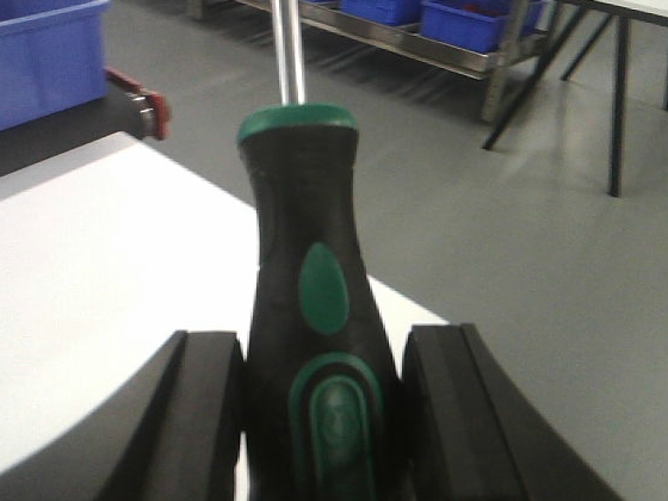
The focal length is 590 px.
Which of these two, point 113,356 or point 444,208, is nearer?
point 113,356

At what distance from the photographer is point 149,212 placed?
0.866 m

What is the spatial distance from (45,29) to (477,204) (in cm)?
166.6

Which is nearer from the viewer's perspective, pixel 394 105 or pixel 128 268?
pixel 128 268

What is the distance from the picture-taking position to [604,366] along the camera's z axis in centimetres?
166.2

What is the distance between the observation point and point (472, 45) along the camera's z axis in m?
2.465

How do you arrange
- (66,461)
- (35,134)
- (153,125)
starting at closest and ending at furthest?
(66,461) → (35,134) → (153,125)

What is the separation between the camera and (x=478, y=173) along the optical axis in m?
2.399

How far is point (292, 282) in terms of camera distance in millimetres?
106

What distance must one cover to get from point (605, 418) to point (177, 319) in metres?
1.243

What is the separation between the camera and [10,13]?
44.31 inches

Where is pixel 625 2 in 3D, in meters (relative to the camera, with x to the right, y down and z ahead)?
(0.964, -0.820, 1.936)

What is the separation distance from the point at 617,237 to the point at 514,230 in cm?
36.4

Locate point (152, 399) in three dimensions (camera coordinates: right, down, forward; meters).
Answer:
(-0.026, 0.021, 0.086)

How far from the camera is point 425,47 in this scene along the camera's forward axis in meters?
2.574

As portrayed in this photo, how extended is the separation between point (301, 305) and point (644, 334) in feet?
6.264

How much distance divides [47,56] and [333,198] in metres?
0.975

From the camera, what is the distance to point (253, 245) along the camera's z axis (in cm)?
83.1

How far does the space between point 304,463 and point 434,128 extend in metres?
2.688

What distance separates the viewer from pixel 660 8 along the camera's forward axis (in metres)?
1.903

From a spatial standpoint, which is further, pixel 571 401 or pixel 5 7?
pixel 571 401

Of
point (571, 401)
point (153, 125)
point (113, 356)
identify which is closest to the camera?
point (113, 356)

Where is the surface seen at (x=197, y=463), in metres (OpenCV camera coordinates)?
(-0.018, 0.028, 0.078)
